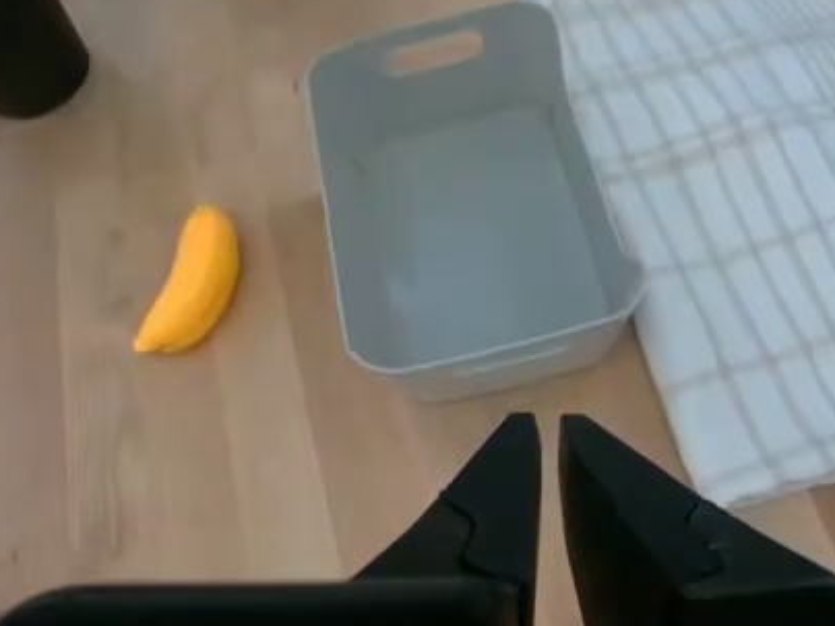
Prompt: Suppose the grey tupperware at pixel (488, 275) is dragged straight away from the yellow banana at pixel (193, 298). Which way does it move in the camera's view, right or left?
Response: right

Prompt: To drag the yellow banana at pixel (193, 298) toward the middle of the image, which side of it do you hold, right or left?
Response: right

